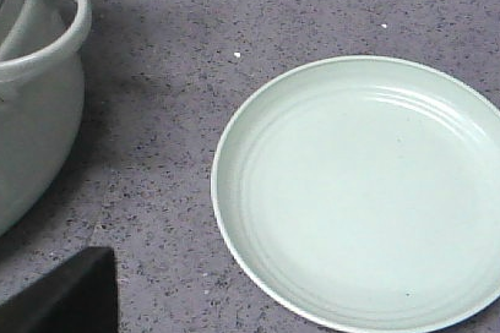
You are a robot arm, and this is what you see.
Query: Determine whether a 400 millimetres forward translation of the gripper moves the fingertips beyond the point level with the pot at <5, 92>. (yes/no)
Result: yes
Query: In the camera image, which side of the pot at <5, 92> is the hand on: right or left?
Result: right
